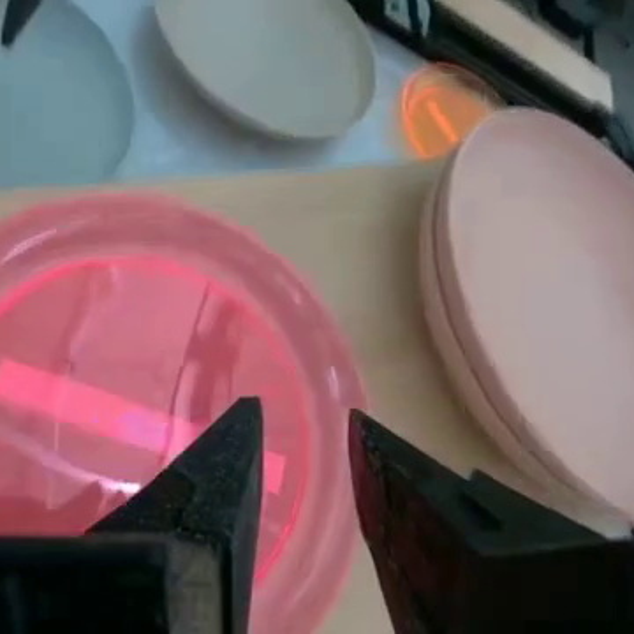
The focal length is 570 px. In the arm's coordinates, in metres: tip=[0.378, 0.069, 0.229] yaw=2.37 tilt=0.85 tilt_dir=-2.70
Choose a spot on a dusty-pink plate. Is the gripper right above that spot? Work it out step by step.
Dusty-pink plate: at (597, 349)
Going straight down, the gripper lands at: (181, 477)
Offset right in the picture ~ 0.213 m
Offset up in the picture ~ 0.075 m
Picture right, in the arm's axes = (cos(yaw), sin(yaw)) = (cos(2.37), sin(2.37)) = (-0.717, 0.697)
Picture up, in the arm's axes = (-sin(yaw), cos(yaw)) = (-0.697, -0.717)
Move = offset right * picture right + offset up * picture up = 0.213 * (-0.717, 0.697) + 0.075 * (-0.697, -0.717) = (-0.205, 0.095) m
New position = tip + move = (0.378, 0.069) + (-0.205, 0.095) = (0.173, 0.164) m
Length of the move = sqrt((-0.205)**2 + 0.095**2) = 0.226 m
Lined up (within 0.02 m)? 0.226 >= 0.02, so no
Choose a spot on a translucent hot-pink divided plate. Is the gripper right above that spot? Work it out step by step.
Translucent hot-pink divided plate: at (111, 316)
Going straight down, the gripper lands at: (181, 477)
Offset right in the picture ~ -0.026 m
Offset up in the picture ~ 0.050 m
Picture right, in the arm's axes = (cos(yaw), sin(yaw)) = (cos(2.37), sin(2.37)) = (-0.717, 0.697)
Picture up, in the arm's axes = (-sin(yaw), cos(yaw)) = (-0.697, -0.717)
Move = offset right * picture right + offset up * picture up = -0.026 * (-0.717, 0.697) + 0.050 * (-0.697, -0.717) = (-0.016, -0.054) m
New position = tip + move = (0.378, 0.069) + (-0.016, -0.054) = (0.362, 0.015) m
Length of the move = sqrt((-0.016)**2 + (-0.054)**2) = 0.056 m
Lined up (within 0.02 m)? 0.056 >= 0.02, so no
